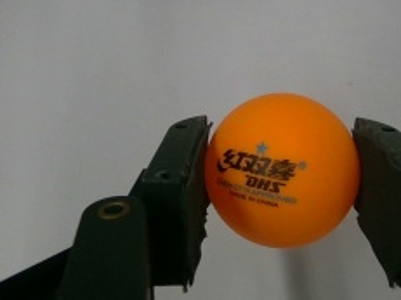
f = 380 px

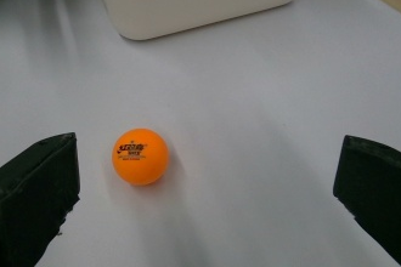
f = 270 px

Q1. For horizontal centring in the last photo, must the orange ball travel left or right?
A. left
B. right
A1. B

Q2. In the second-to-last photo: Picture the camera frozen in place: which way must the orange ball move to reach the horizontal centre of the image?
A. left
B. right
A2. A

